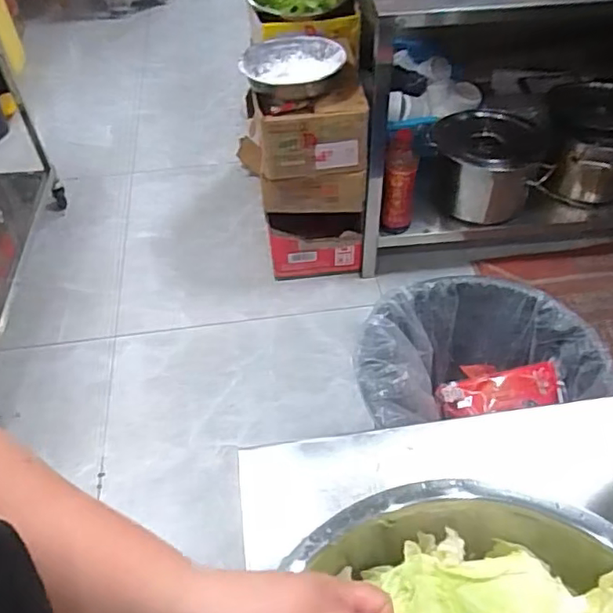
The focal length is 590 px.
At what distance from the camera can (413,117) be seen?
1817 millimetres

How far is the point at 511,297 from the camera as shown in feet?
3.884

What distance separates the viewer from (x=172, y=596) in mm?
298

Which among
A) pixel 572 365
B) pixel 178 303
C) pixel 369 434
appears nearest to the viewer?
pixel 369 434

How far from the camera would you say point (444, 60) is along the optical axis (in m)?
2.009

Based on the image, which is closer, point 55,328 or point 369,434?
point 369,434

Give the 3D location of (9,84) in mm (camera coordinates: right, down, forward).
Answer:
(-1107, -829, 2191)

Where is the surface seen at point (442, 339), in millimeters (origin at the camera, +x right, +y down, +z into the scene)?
(277, 68, 1196)

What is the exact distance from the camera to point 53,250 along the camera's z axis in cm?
199.1

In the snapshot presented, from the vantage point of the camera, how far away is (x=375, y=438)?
23.61 inches

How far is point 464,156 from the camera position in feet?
5.313

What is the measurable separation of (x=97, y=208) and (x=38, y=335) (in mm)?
514

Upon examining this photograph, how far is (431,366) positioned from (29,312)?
49.46 inches

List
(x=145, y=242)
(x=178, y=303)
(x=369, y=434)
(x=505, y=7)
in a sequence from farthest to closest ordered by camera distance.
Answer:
(x=145, y=242) > (x=178, y=303) > (x=505, y=7) > (x=369, y=434)

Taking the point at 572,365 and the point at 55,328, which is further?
the point at 55,328

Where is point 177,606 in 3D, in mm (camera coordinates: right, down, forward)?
(-65, 151, 296)

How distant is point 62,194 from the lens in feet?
6.762

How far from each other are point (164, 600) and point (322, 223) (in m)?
1.431

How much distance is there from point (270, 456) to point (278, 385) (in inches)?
39.97

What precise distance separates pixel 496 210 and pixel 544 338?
760 mm

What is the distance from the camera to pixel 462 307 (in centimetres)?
123.4

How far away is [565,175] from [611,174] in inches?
4.95
